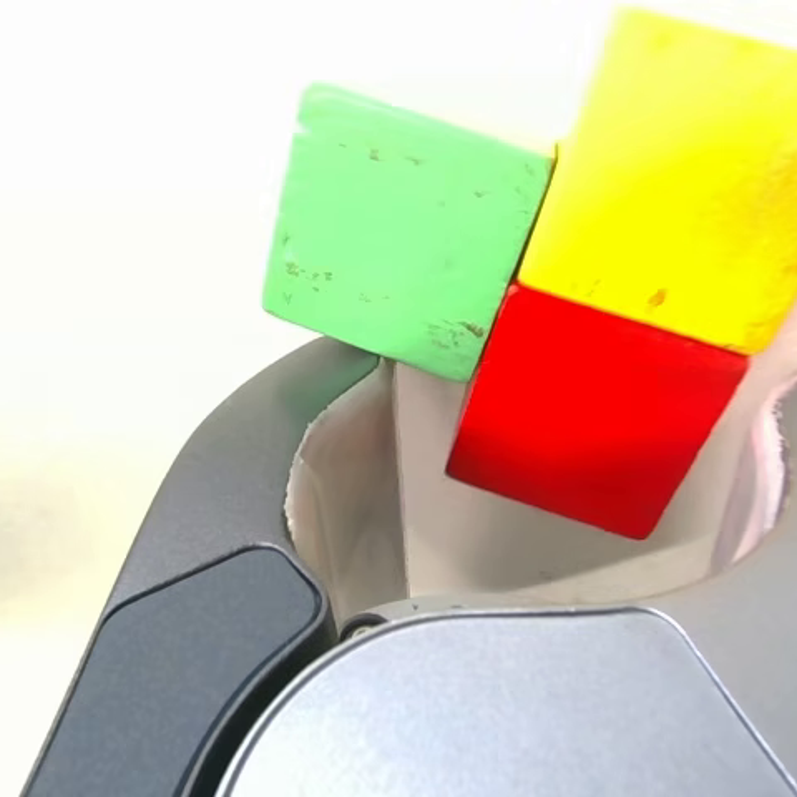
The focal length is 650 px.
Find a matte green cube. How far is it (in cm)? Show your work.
Position in the image: (409, 211)
Endpoints: (360, 345), (431, 120)
Size in pixels = √((431 − 360)² + (345 − 120)²) = 236 px
True size ≈ 3.6 cm
Depth = focal length × true size / size in pixels = 650 × 3.6 / 236 = 9.9 cm
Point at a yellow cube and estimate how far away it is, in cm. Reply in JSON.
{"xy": [721, 150], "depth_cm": 8.5}
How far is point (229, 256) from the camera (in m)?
0.157
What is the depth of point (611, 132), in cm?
8.7
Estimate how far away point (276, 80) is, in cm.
13.6
